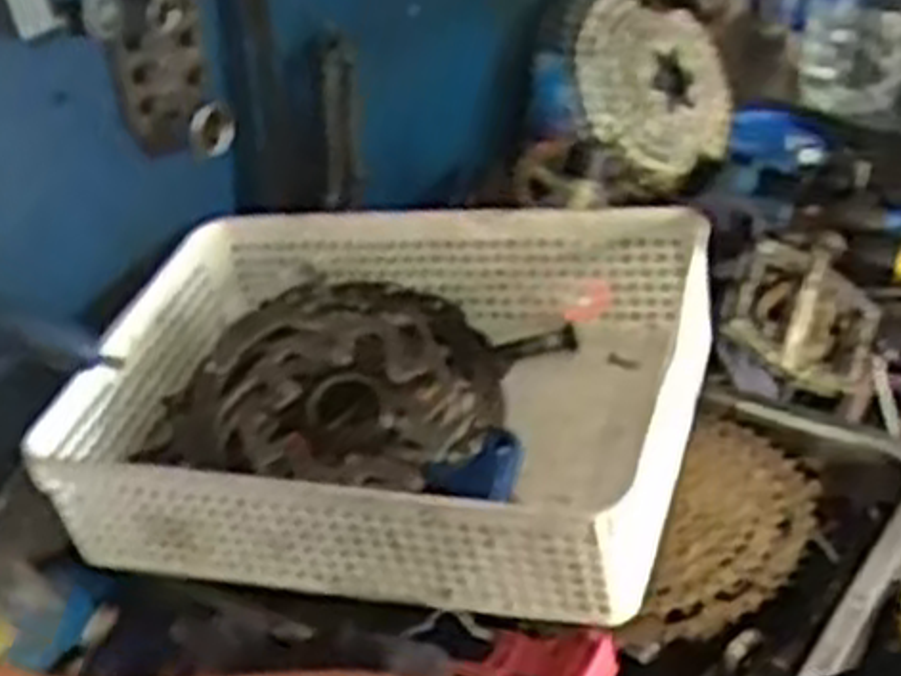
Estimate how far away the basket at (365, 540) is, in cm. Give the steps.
Endpoints: (26, 436), (691, 432)
Actual size ≈ 36.6 cm
Apparent size = √((691 - 26)² + (436 - 432)²) = 665 px
Focal length ≈ 1410 px
Distance = focal length · actual size / apparent size = 1410 · 36.6 / 665 = 77.6 cm
